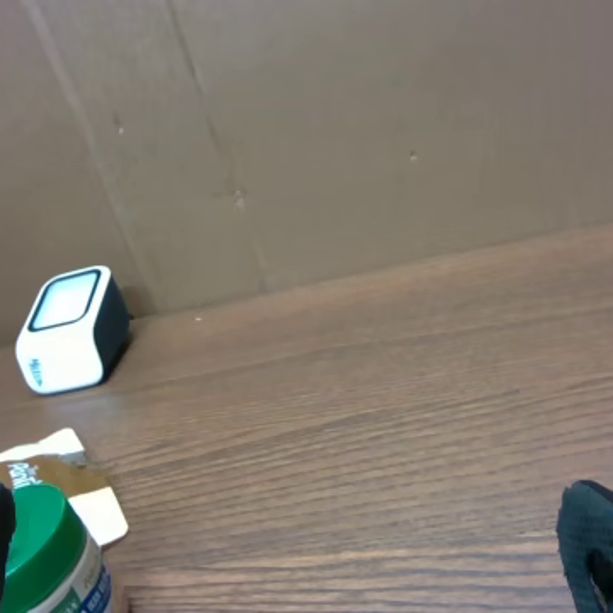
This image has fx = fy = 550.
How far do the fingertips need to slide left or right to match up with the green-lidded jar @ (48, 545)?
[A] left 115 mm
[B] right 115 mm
A

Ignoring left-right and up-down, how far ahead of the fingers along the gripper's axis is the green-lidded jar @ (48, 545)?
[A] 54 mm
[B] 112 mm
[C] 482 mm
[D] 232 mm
B

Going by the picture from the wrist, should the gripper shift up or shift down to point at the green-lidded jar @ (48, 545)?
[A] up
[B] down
B

